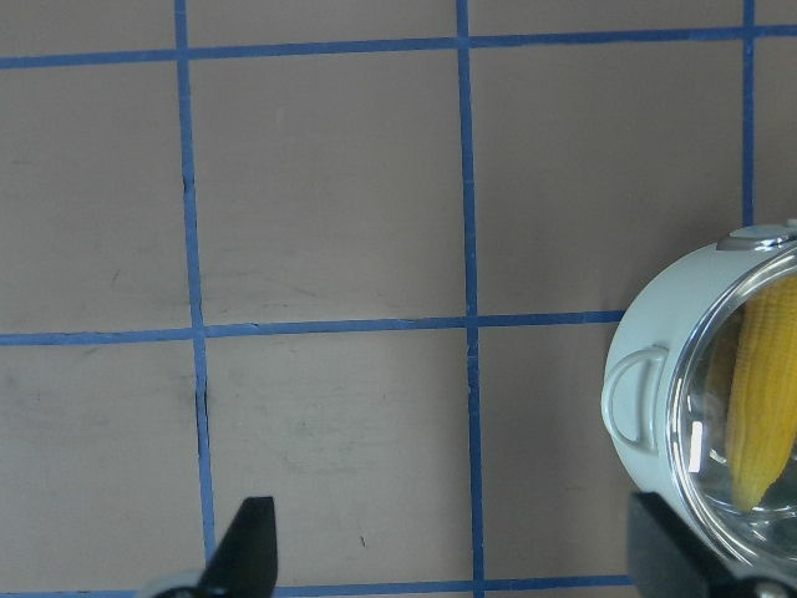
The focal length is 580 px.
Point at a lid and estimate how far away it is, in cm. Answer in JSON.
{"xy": [731, 411], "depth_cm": 44.5}
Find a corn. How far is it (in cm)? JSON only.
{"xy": [762, 410], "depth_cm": 42.6}
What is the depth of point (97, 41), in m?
0.491
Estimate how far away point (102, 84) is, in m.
0.493
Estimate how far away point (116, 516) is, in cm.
51.6
